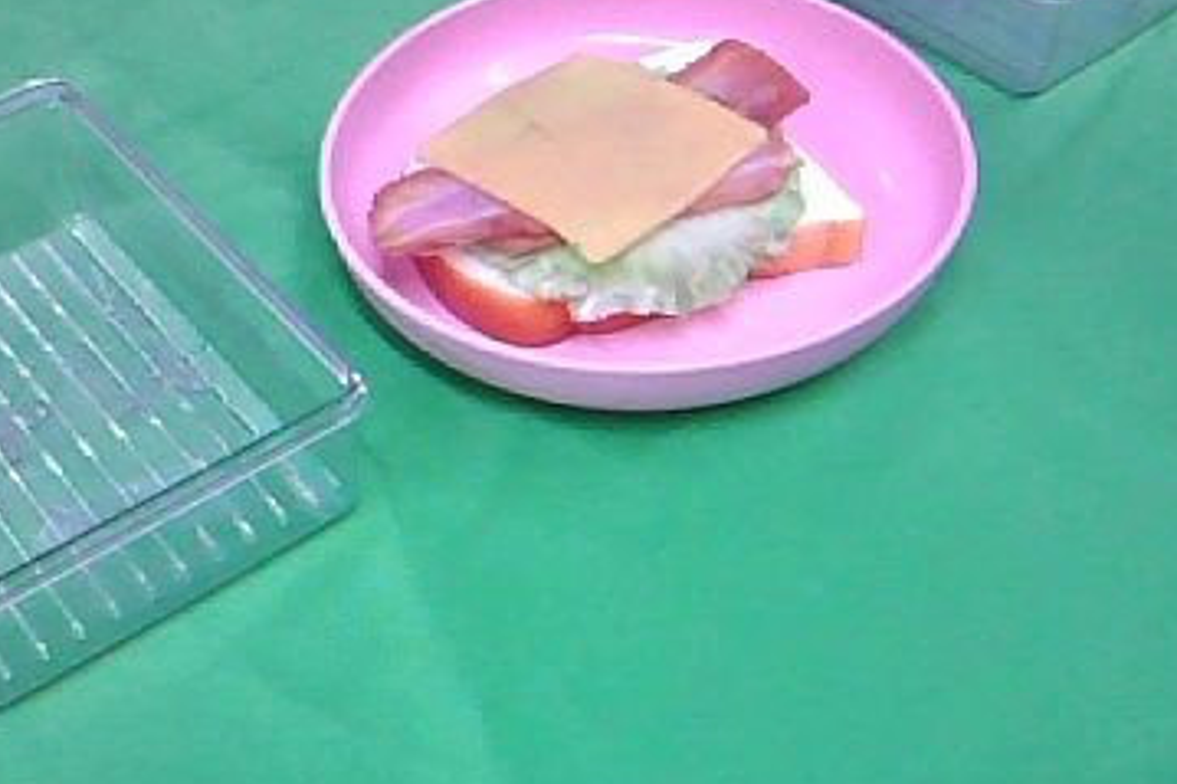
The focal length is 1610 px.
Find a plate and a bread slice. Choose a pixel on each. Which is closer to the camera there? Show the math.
Plate: pixel (886, 126), depth ≈ 55.0 cm
Bread slice: pixel (499, 309), depth ≈ 49.8 cm
Compare the depths: 49.8 < 55.0
Closer to the camera: bread slice
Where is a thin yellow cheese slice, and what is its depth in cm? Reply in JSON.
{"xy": [595, 145], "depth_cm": 51.3}
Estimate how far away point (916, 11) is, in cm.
60.6
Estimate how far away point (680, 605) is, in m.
0.444
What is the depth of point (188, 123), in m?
0.597
